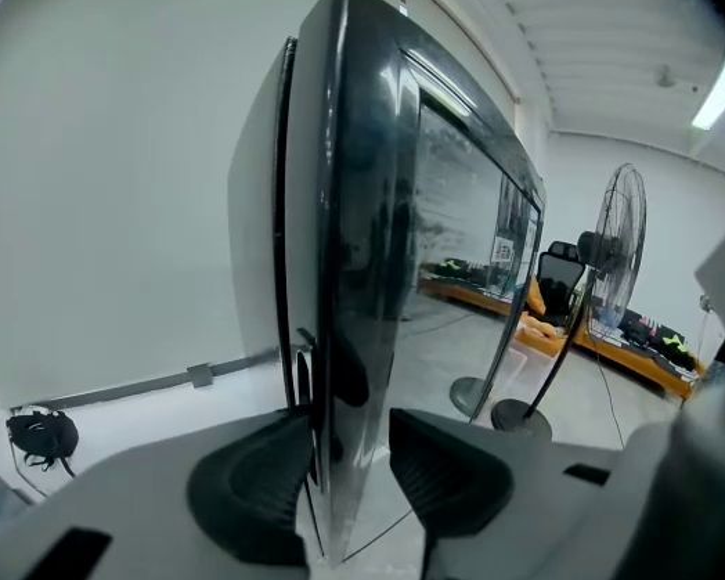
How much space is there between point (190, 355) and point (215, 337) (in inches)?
4.37

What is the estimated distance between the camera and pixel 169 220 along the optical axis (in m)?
0.417

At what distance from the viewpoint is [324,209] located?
0.069 meters

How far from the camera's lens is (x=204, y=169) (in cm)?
43.6

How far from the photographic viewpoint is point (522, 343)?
1.315 meters

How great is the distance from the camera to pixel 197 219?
0.465 meters

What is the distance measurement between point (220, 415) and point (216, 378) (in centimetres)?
17.0

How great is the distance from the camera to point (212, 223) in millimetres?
495

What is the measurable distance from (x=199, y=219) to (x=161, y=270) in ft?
0.591

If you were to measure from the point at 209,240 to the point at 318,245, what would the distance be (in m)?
0.614

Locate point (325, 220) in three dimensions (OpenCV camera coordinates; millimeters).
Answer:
(-12, -24, 70)

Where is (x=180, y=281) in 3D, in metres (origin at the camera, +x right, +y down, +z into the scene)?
(-0.520, -0.035, 0.480)

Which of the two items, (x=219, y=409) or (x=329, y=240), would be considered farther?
(x=219, y=409)

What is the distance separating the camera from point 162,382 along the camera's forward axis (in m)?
0.511

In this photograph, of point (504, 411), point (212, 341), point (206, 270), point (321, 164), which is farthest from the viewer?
point (504, 411)

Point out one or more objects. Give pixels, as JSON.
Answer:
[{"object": "fridge door", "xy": [371, 266]}]

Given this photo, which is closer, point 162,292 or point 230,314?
point 162,292

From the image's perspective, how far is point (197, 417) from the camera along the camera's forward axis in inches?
18.94
